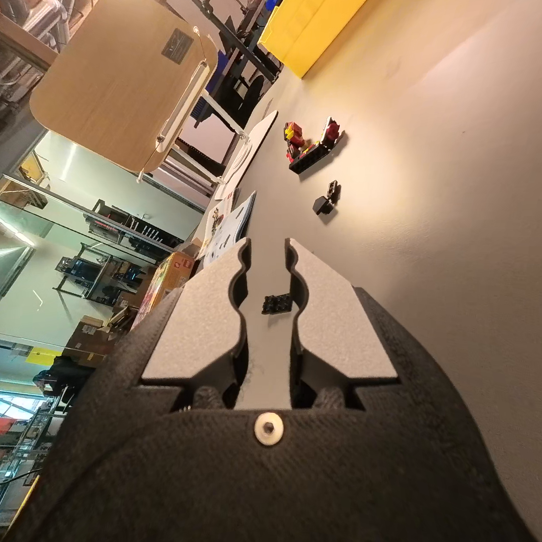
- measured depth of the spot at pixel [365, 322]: 80 mm
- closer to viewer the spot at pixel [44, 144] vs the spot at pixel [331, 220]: the spot at pixel [331, 220]
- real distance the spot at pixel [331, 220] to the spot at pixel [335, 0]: 437 mm
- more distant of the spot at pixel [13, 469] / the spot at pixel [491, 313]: the spot at pixel [13, 469]
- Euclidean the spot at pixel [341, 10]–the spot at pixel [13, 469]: 5103 mm
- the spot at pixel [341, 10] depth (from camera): 390 mm
